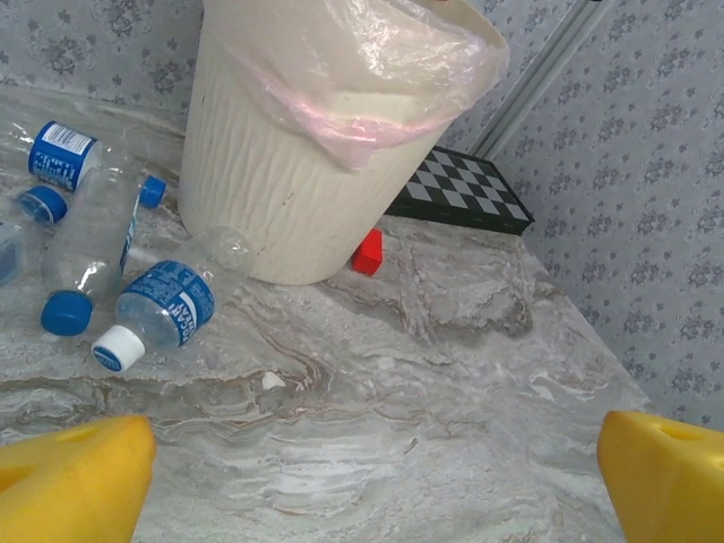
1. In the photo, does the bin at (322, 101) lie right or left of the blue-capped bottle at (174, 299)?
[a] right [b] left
[a]
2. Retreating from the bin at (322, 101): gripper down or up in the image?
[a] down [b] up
[a]
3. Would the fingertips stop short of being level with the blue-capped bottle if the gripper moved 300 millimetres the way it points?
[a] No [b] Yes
[a]
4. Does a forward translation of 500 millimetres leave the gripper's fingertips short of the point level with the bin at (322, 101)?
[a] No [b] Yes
[a]
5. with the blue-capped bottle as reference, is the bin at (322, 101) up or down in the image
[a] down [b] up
[b]
